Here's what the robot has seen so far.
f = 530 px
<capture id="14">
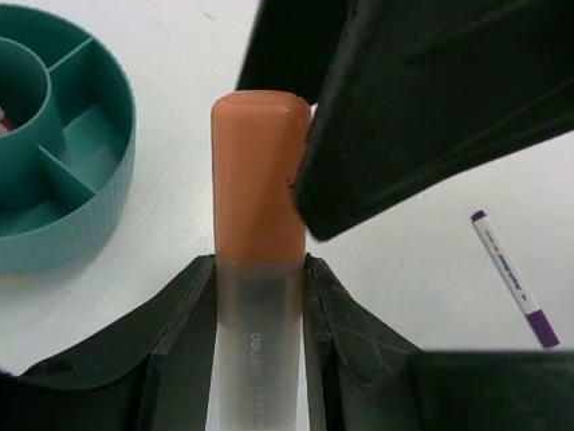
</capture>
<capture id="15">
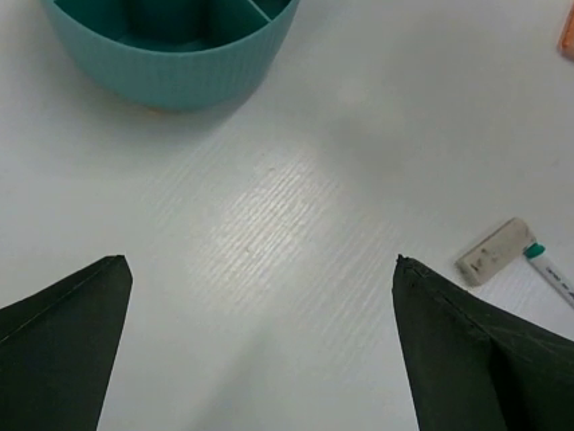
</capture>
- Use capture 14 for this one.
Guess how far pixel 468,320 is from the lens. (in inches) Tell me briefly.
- Pixel 468,320 sits 16.4 inches from the camera.
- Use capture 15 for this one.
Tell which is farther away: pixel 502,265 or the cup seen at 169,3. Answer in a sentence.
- Measured from the camera, the farther of pixel 502,265 and the cup seen at 169,3 is pixel 502,265.
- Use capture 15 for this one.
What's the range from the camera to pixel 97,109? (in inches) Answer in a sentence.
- The distance from the camera to pixel 97,109 comes out to 12.9 inches.
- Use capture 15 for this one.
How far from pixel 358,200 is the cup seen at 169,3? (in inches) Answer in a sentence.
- The real-world distance between the cup seen at 169,3 and pixel 358,200 is approximately 6.6 inches.
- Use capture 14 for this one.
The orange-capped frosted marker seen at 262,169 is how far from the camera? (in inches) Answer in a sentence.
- The orange-capped frosted marker seen at 262,169 is at a depth of 4.8 inches.
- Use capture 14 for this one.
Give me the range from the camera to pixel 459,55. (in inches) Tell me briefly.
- Pixel 459,55 lies at roughly 3.3 inches from the camera.
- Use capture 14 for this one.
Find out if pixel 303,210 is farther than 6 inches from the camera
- No
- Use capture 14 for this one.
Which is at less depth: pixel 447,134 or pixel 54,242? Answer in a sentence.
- Measured from the camera, the closer of pixel 447,134 and pixel 54,242 is pixel 447,134.
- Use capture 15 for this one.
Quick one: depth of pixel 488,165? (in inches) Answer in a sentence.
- Seen from the camera, pixel 488,165 lies at a depth of 14.5 inches.
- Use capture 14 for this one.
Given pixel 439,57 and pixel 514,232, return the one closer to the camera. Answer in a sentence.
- For pixel 439,57 versus pixel 514,232, closer to the camera is pixel 439,57.
